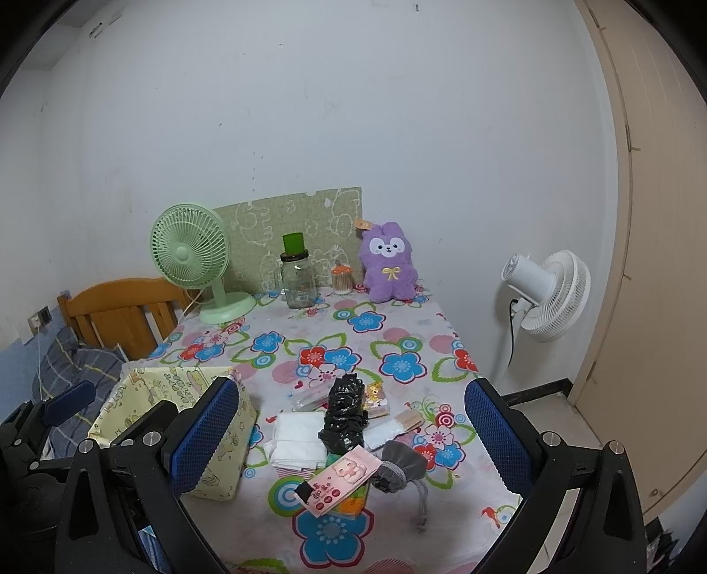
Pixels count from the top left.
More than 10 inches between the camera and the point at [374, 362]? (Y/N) Y
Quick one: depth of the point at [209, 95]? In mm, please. 556 millimetres
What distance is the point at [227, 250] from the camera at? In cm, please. 58.5 centimetres
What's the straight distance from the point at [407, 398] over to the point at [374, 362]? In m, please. 0.105 metres
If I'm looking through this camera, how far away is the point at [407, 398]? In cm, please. 38.6 centimetres
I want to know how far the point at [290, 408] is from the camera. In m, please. 0.387 metres
